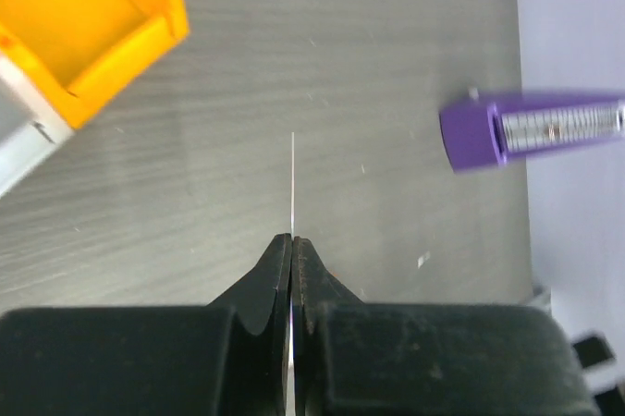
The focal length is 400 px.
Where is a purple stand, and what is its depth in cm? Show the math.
Pixel: (502, 128)
Edges: (537, 92), (545, 151)
Size in pixels = √((545 − 537)² + (151 − 92)²) = 60 px
True size ≈ 7.3 cm
Distance from the camera = focal length × true size / size in pixels = 400 × 7.3 / 60 = 48.7 cm
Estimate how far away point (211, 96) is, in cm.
36.9
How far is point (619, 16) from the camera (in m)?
0.573
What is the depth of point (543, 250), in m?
0.728
